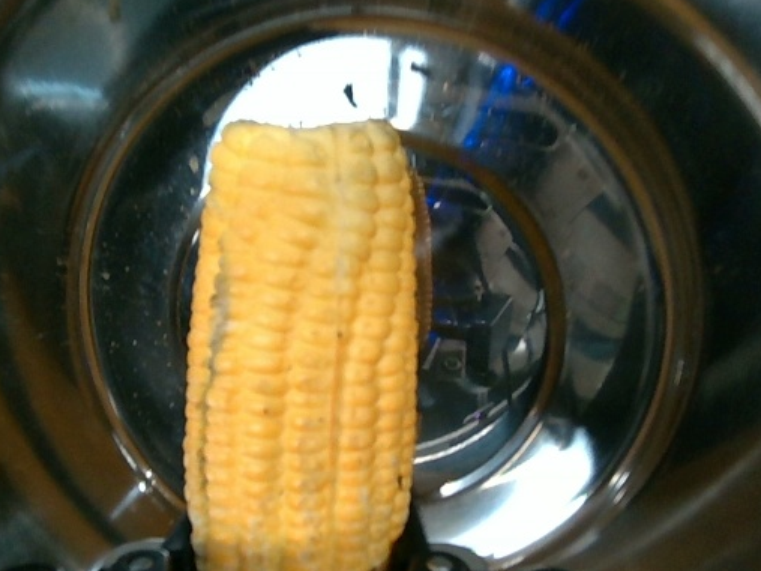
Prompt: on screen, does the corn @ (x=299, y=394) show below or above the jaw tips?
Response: In the frame, the corn @ (x=299, y=394) is above the jaw tips.

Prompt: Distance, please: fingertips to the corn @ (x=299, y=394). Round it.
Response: The fingertips are 6 centimetres from the corn @ (x=299, y=394).

